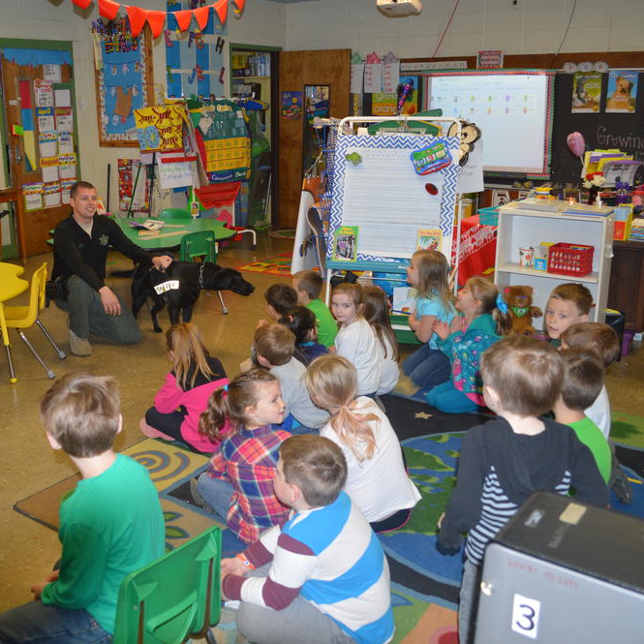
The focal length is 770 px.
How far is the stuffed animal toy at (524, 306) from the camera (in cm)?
498.4
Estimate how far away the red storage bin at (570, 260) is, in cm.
519.9
